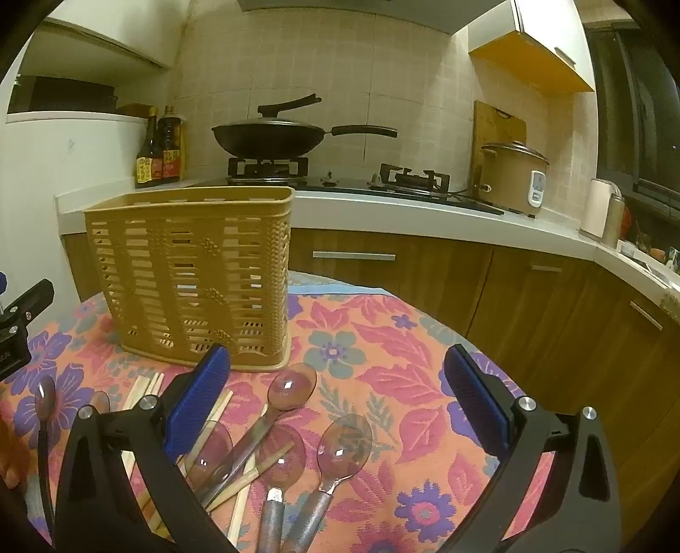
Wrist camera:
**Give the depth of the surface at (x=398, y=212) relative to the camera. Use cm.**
41.4 centimeters.

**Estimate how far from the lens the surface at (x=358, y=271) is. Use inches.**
18.3 inches.

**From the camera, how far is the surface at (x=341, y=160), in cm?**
91.9 centimeters.

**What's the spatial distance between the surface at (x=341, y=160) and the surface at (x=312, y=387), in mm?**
894 millimeters.

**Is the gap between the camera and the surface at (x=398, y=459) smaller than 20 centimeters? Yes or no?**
Yes.

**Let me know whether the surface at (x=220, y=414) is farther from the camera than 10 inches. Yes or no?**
No.

